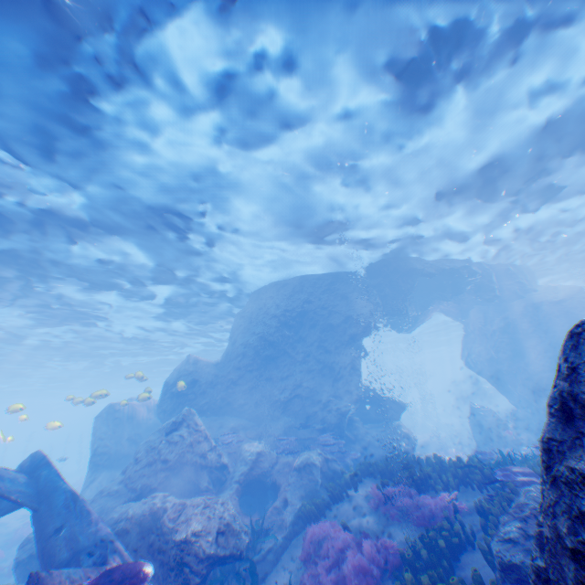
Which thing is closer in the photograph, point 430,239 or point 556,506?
point 556,506

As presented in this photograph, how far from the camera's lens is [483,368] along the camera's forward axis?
23016 mm

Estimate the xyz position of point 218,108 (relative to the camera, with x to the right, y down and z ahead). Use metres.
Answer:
(-2.16, -5.33, 8.47)

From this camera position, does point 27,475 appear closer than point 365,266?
Yes

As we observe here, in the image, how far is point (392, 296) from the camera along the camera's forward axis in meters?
20.0

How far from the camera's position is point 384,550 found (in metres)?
6.94

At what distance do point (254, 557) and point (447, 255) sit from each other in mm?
18822

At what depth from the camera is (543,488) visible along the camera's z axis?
2537mm

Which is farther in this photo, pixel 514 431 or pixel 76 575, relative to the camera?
pixel 514 431

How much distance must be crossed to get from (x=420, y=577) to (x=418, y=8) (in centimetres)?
1218

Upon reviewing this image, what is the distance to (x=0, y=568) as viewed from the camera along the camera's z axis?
15.1 meters

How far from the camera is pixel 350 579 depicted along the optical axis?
22.0ft

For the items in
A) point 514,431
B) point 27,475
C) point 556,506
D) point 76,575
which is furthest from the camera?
point 514,431

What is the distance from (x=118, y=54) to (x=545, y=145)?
1473 centimetres

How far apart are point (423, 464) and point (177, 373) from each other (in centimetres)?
1353

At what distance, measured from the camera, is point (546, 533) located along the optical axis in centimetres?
234

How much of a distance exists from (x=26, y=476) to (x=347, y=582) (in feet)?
31.2

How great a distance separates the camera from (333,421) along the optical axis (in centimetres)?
1590

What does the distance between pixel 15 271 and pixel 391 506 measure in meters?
19.7

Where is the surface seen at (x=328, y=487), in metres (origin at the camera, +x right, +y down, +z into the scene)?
(1.26, 6.79, 10.18)

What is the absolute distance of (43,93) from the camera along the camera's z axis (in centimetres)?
755

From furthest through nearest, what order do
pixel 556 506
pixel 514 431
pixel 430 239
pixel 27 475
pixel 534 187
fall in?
pixel 514 431
pixel 430 239
pixel 534 187
pixel 27 475
pixel 556 506

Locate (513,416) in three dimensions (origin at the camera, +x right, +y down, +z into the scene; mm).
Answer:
(16355, 9177, 21672)
